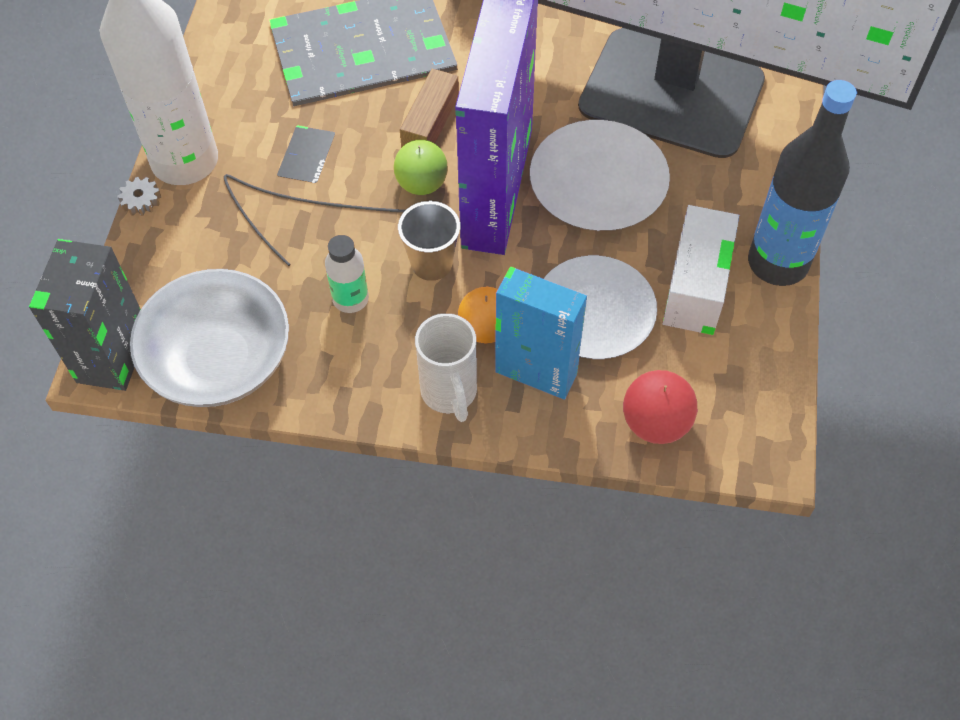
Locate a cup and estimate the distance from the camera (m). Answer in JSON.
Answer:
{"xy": [429, 234], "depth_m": 1.469}

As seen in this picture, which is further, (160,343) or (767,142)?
(767,142)

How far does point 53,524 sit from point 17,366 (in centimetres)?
36.3

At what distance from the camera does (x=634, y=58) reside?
1630mm

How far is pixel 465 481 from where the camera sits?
2282 mm

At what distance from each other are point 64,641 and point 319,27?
1186mm

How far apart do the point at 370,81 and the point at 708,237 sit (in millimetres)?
517

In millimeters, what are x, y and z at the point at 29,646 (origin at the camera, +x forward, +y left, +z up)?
(2130, 797, -507)

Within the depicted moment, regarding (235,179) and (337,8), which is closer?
(235,179)

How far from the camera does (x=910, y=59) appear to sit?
4.620 ft

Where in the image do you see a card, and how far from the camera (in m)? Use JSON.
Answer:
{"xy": [306, 154], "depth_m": 1.564}

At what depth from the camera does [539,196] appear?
1.502 meters

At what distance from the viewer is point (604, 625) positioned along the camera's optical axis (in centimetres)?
214.2

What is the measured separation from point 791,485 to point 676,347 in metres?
0.210

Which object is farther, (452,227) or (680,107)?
(680,107)

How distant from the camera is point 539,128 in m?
1.584

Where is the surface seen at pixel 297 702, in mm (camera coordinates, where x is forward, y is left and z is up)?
(2078, 315, -591)

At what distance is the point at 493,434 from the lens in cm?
136.3

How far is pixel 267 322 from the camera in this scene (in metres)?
1.419
